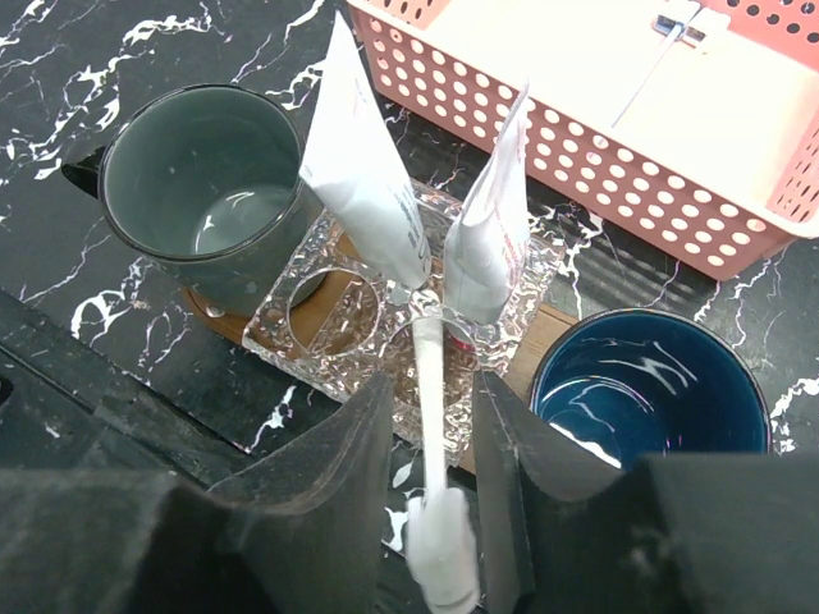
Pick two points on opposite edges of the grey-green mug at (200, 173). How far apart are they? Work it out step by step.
Actual span: about 9.6 cm
Endpoints: (129, 122), (298, 243)
Span in pixels = sqrt((298 - 129)^2 + (243 - 122)^2) = 208 px
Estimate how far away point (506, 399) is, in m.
0.118
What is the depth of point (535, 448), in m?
0.090
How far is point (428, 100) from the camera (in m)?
0.358
